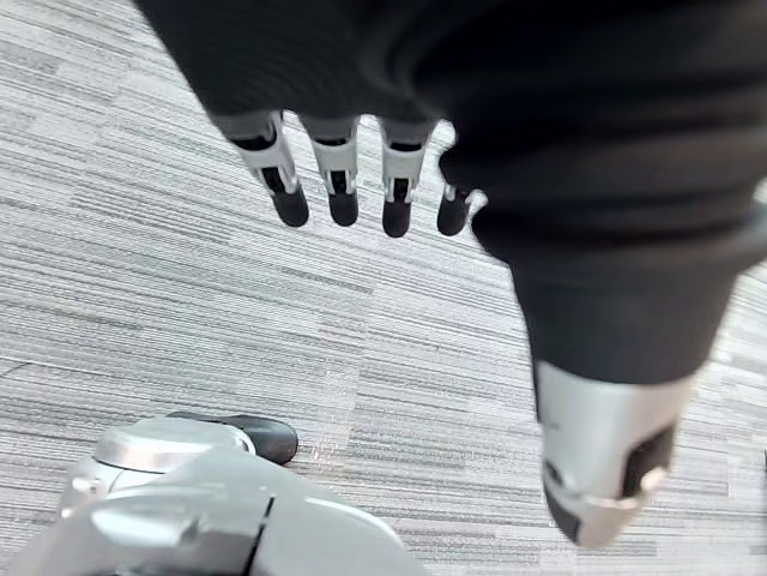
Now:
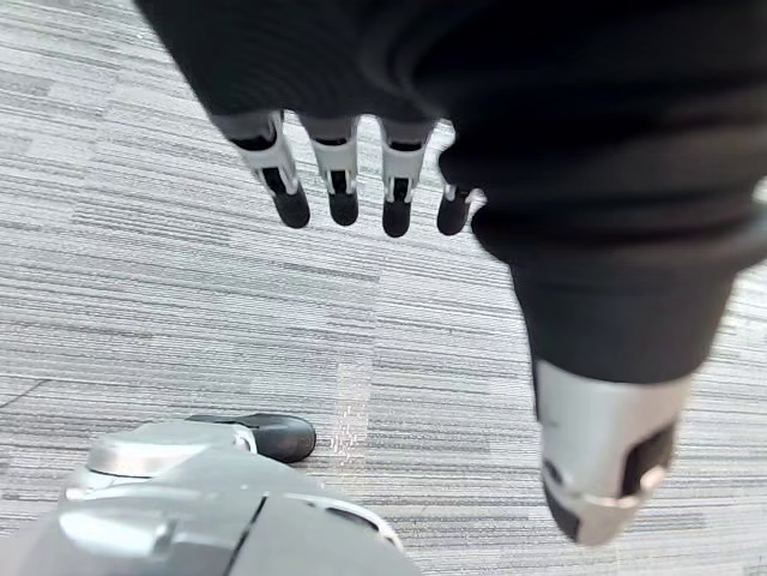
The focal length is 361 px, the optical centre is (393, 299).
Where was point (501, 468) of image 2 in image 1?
[473, 486]
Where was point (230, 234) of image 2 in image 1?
[230, 233]
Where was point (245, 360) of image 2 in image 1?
[233, 360]
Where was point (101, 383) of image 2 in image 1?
[84, 371]
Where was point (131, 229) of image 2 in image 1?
[130, 218]
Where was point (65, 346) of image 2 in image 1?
[50, 330]
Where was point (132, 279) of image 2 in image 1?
[126, 268]
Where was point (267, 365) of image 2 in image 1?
[256, 367]
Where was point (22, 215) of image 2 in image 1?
[17, 192]
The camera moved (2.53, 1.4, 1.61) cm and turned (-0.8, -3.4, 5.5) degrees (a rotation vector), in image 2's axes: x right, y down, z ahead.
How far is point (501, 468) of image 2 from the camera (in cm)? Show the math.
Match in image 1: (473, 486)
Lens distortion: small
Without the rotation = (473, 486) rotated by (0.8, 3.4, -5.5) degrees = (513, 473)
Disparity in x = 513 - 501 = 12 px
Pixels from centre = 513 - 393 = 120 px
Depth = (focal length × move right - pixels from centre × move ahead) / disparity = (361 × 2.53 - 120 × 1.61) / 12 = (913.33 - 193.2) / 12 = 720.13 / 12 = 60.0 cm
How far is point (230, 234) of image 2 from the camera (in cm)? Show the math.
Match in image 1: (230, 233)
Lens distortion: small
Without the rotation = (230, 233) rotated by (0.8, 3.4, -5.5) degrees = (249, 244)
Disparity in x = 249 - 230 = 19 px
Pixels from centre = 249 - 393 = -144 px
Depth = (focal length × move right - pixels from centre × move ahead) / disparity = (361 × 2.53 - (-144) × 1.61) / 19 = (913.33 - (-231.84)) / 19 = 1145.17 / 19 = 60.3 cm
